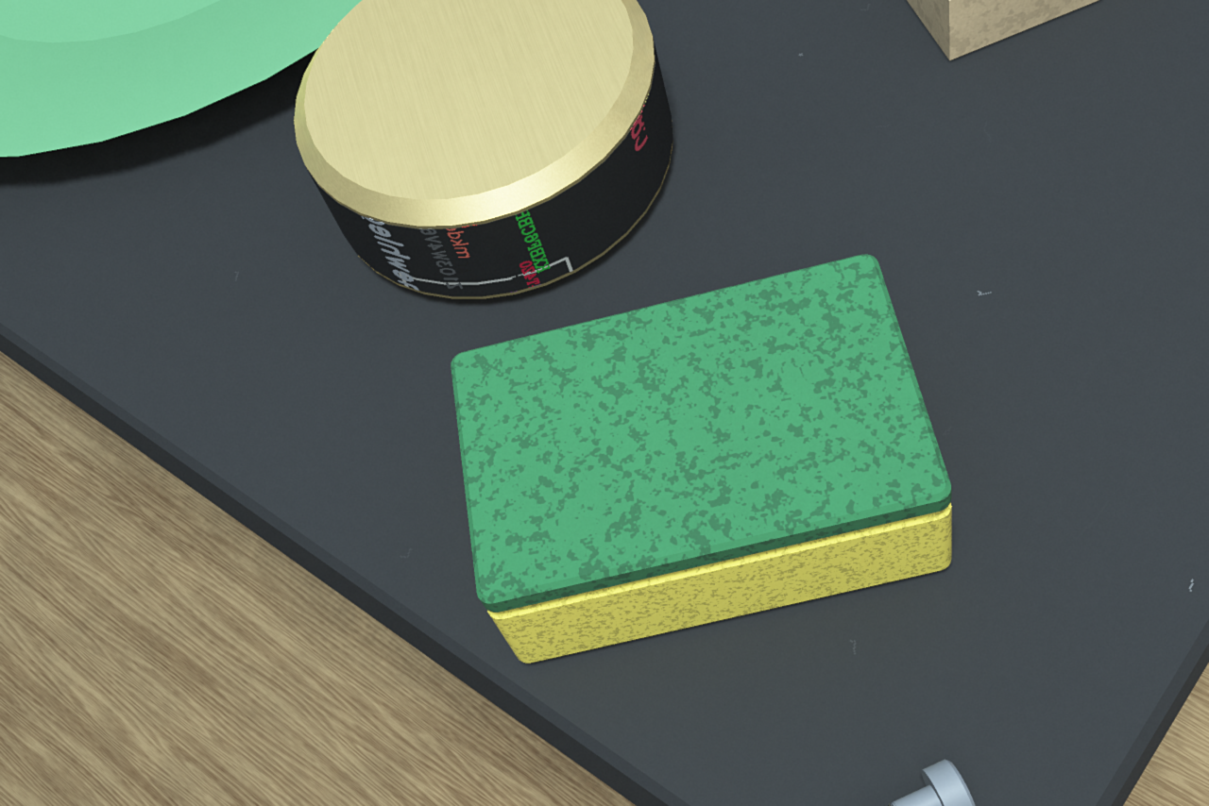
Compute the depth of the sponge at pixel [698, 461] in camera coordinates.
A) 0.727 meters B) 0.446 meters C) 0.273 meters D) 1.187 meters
C
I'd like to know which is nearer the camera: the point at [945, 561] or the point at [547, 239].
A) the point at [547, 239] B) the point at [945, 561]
B
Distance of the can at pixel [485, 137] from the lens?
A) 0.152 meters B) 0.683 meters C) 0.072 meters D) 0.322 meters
D
